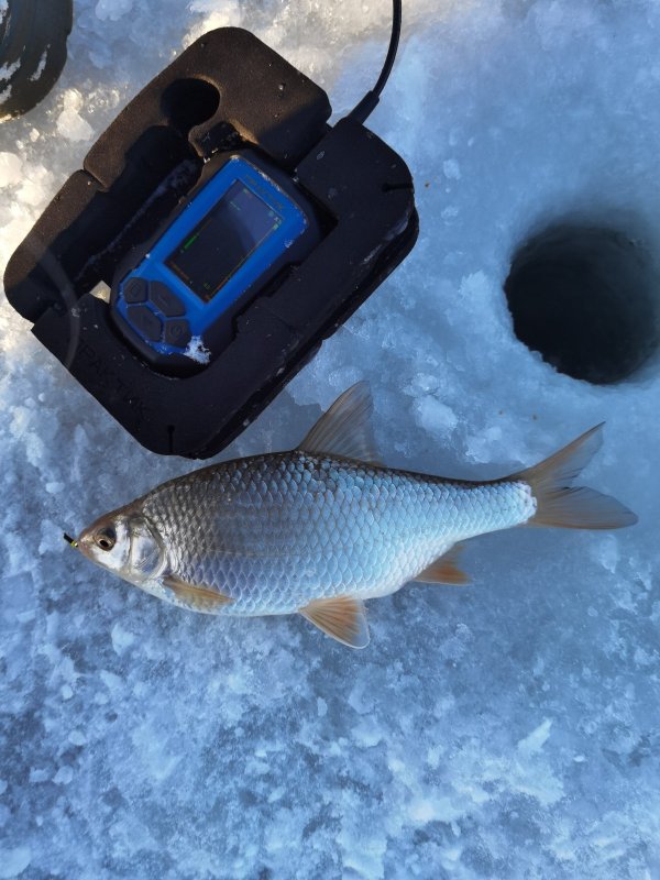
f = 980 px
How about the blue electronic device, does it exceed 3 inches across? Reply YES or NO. NO
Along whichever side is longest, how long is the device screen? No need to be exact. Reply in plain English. About 2 inches.
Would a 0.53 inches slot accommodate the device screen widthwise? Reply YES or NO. NO
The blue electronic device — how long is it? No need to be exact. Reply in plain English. Somewhere around 5 inches.
